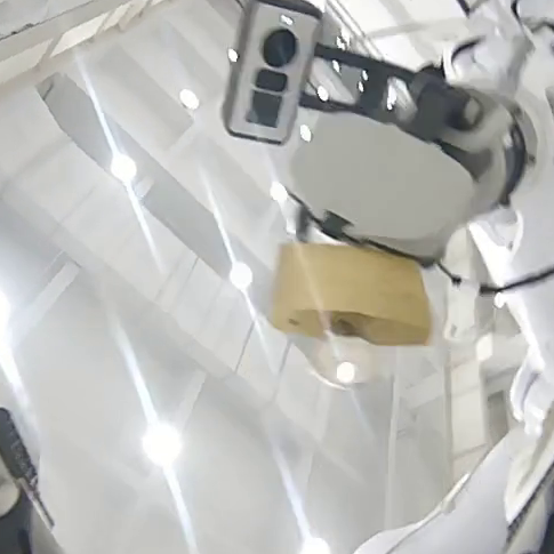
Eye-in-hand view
object width the padlock - 1.1 inches
sensor-to-padlock distance - 6.1 inches
the padlock size along longest axis - 1.8 inches
